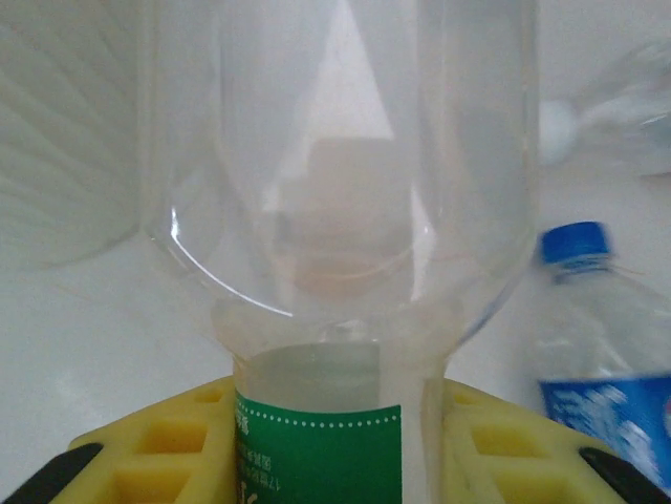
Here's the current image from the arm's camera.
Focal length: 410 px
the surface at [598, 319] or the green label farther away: surface at [598, 319]
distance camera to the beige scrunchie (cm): no beige scrunchie in this image
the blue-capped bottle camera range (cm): 17.2
